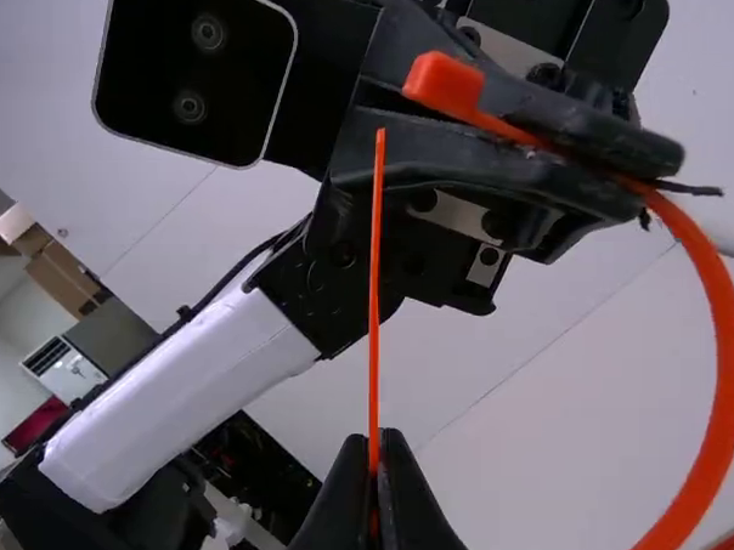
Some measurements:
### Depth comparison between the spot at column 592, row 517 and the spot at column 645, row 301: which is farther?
The spot at column 645, row 301

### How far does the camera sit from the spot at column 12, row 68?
Roughly 27.0 inches

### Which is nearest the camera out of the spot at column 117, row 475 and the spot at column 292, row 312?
The spot at column 292, row 312

